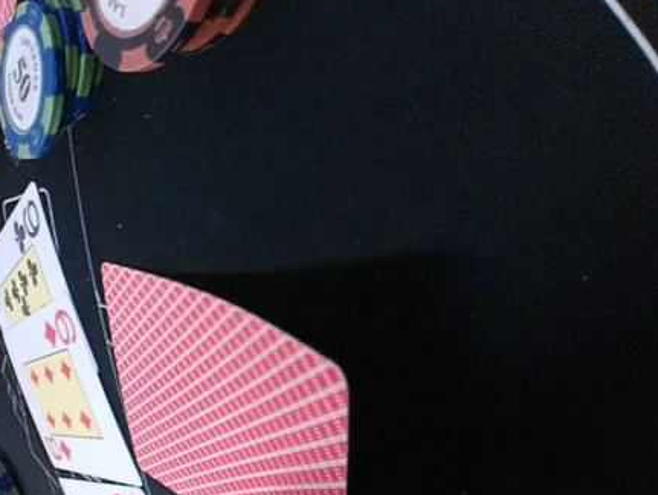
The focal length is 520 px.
**Question:** From where this photo was taken, how far away is the point at (356,245)?
**Answer:** 77 millimetres

**Question:** Checking: how far is the point at (272,414) from my camera right now?
**Answer:** 86 millimetres

**Question:** Could you estimate how far the point at (228,378) is from the camera?
**Answer:** 94 millimetres

**Question:** What's the distance from my viewpoint to the point at (159,468)?
**Answer:** 128 millimetres

**Question:** What depth does the camera see the point at (339,155) at?
**Answer:** 76 millimetres

**Question:** i need the depth for the point at (333,77)
**Answer:** 74 millimetres

